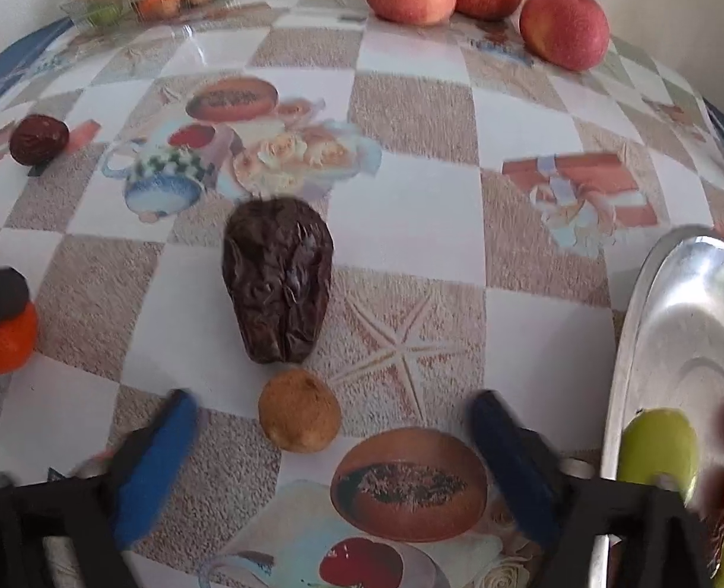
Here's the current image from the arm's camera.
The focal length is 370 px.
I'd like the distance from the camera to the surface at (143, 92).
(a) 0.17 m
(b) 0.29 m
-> (a) 0.17 m
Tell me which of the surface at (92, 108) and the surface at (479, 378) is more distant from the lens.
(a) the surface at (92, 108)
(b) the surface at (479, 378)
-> (a) the surface at (92, 108)
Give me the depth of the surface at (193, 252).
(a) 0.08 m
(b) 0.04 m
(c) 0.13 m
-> (c) 0.13 m
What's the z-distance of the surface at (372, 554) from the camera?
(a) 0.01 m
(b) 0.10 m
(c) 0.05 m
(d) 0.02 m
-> (b) 0.10 m
